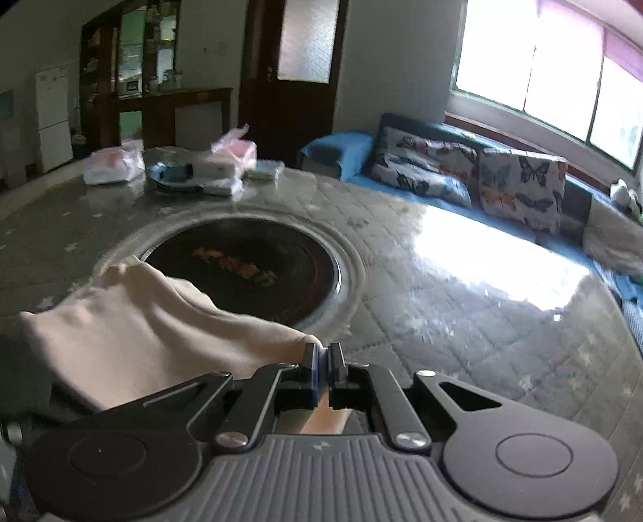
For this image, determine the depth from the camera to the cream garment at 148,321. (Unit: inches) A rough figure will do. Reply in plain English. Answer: Roughly 8 inches.
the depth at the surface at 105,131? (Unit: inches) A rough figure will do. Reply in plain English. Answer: Around 122 inches.
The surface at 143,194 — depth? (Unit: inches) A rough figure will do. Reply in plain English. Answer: 19 inches.
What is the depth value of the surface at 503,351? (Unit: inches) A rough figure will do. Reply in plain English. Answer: About 10 inches from the camera.
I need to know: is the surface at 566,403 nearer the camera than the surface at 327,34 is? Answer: yes
